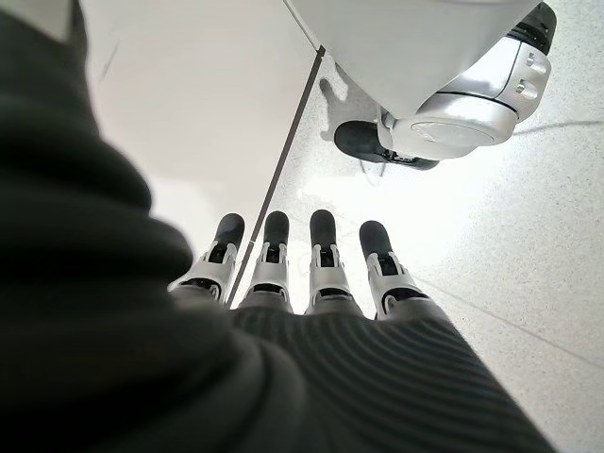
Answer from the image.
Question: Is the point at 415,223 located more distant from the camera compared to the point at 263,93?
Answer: yes

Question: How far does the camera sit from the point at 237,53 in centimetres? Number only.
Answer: 28

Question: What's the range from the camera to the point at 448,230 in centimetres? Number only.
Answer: 49

